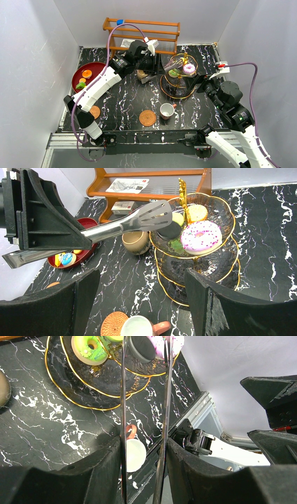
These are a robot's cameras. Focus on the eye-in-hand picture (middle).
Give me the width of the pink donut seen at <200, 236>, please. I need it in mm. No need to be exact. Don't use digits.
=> sixty-six millimetres
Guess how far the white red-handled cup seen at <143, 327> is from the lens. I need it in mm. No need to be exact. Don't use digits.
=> three hundred fifty-eight millimetres
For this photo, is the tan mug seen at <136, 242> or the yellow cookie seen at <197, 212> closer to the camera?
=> the yellow cookie
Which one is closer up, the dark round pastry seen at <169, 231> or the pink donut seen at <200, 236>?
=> the pink donut
